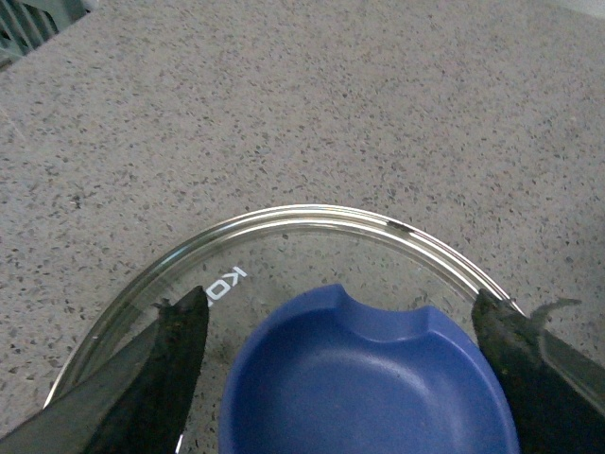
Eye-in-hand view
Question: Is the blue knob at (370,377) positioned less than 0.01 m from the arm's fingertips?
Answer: no

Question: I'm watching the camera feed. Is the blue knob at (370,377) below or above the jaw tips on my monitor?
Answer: below

